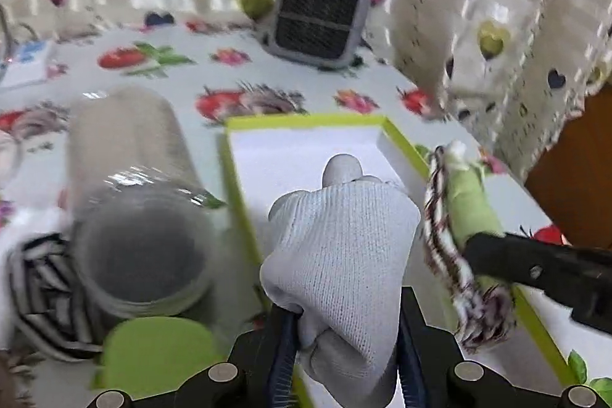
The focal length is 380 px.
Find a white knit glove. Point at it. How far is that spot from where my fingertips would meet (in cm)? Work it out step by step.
Where the fingertips would meet: at (340, 300), depth ≈ 13.1 cm
White knit glove: at (334, 268), depth ≈ 9.8 cm
Ahead = object depth - fingertip depth = 9.8 - 13.1 = -3.3 cm
Right of the fingertips ≈ -0.2 cm
Down from the fingertips ≈ -1.7 cm
Distance = √(ahead² + right² + down²) = √((-3.3)² + (-0.2)² + (-1.7)²) = 3.7 cm
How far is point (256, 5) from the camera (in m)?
0.523
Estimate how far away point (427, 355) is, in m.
0.084
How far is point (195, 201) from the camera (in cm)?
19.2
